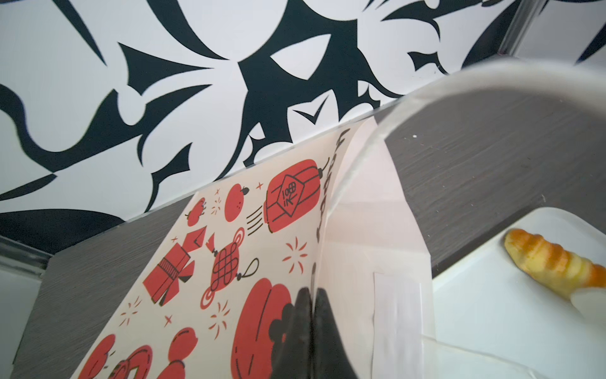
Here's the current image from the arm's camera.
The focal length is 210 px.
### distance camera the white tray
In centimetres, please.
25.2 cm.

